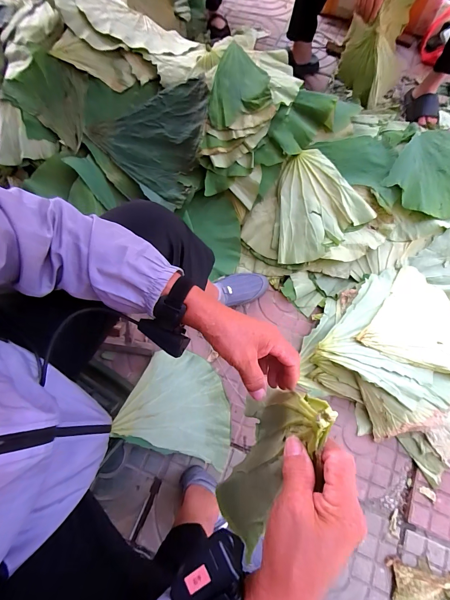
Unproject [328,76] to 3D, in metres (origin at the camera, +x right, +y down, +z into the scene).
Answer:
(0.472, -1.016, 1.329)

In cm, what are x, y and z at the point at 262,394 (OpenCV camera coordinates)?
(4.8, 12.0, 37.2)

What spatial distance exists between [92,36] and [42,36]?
0.168 meters

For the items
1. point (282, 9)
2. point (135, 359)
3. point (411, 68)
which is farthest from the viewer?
point (282, 9)

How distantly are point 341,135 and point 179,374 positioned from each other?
0.909m

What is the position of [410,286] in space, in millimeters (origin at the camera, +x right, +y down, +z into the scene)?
(563, -42, 886)

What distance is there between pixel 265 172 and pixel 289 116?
183 mm

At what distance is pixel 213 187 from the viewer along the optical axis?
0.942 meters

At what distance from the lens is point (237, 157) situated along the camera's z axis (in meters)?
0.902

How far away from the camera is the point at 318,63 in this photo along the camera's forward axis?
4.407ft

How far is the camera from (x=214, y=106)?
875 mm

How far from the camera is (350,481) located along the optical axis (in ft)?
0.826

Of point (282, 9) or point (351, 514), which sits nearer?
point (351, 514)

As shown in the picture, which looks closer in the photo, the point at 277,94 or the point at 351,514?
the point at 351,514

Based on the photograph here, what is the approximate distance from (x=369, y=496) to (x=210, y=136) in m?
1.095

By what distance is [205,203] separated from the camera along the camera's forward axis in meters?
0.962

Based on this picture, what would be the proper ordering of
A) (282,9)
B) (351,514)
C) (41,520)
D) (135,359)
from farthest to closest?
(282,9) > (135,359) > (41,520) > (351,514)

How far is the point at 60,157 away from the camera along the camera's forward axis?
3.113ft

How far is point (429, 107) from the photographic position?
117.5 cm

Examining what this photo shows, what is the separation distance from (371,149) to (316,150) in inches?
6.97

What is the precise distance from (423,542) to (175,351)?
2.683 ft

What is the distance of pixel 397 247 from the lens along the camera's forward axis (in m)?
0.921

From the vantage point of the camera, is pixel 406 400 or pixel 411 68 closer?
pixel 406 400
